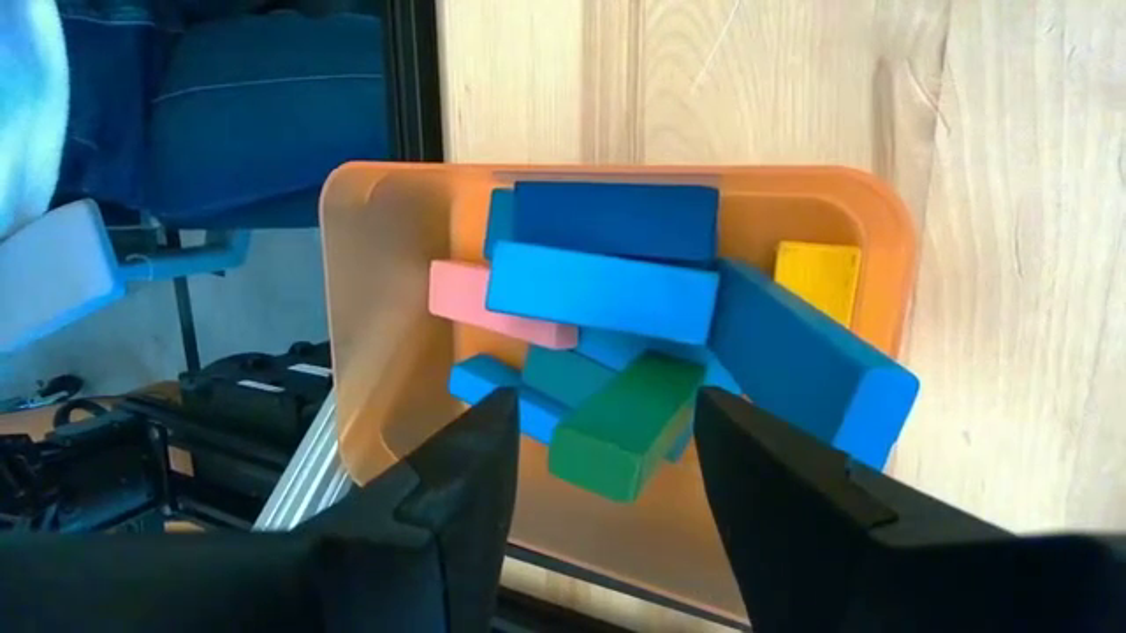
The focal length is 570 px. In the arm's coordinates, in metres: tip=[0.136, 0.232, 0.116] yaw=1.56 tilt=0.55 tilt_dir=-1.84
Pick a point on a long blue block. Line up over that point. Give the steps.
Long blue block: at (811, 371)
Going straight down, the gripper lands at: (727, 327)
Error right in the image ≈ 0.029 m
Error up in the image ≈ -0.001 m
Image right, in the arm's axes = (cos(yaw), sin(yaw)) = (cos(1.56), sin(1.56)) = (0.011, 1.000)
Image up, in the arm's axes = (-sin(yaw), cos(yaw)) = (-1.000, 0.011)
Move = error right × image right + error up × image up = 0.029 × (0.011, 1.000) + (-0.001) × (-1.000, 0.011) = (0.001, 0.029) m
Target = tip + move = (0.136, 0.232) + (0.001, 0.029) = (0.137, 0.261) m
Length of the move = √(0.001² + 0.029²) = 0.029 m
Lined up to begin with (within 0.02 m)? 0.029 ≥ 0.02, so no
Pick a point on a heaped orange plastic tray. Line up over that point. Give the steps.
Heaped orange plastic tray: at (405, 211)
Going straight down, the gripper lands at: (727, 327)
Error right in the image ≈ -0.127 m
Error up in the image ≈ 0.032 m
Image right, in the arm's axes = (cos(yaw), sin(yaw)) = (cos(1.56), sin(1.56)) = (0.011, 1.000)
Image up, in the arm's axes = (-sin(yaw), cos(yaw)) = (-1.000, 0.011)
Move = error right × image right + error up × image up = -0.127 × (0.011, 1.000) + 0.032 × (-1.000, 0.011) = (-0.033, -0.127) m
Target = tip + move = (0.136, 0.232) + (-0.033, -0.127) = (0.103, 0.105) m
Length of the move = √((-0.033)² + (-0.127)²) = 0.131 m
Lined up to begin with (within 0.02 m)? 0.131 ≥ 0.02, so no
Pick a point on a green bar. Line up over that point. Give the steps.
Green bar: at (616, 438)
Going straight down, the gripper lands at: (727, 327)
Error right in the image ≈ -0.013 m
Error up in the image ≈ -0.020 m
Image right, in the arm's axes = (cos(yaw), sin(yaw)) = (cos(1.56), sin(1.56)) = (0.011, 1.000)
Image up, in the arm's axes = (-sin(yaw), cos(yaw)) = (-1.000, 0.011)
Move = error right × image right + error up × image up = -0.013 × (0.011, 1.000) + (-0.020) × (-1.000, 0.011) = (0.020, -0.013) m
Target = tip + move = (0.136, 0.232) + (0.020, -0.013) = (0.156, 0.219) m
Length of the move = √(0.020² + (-0.013)²) = 0.024 m
Lined up to begin with (within 0.02 m)? 0.024 ≥ 0.02, so no
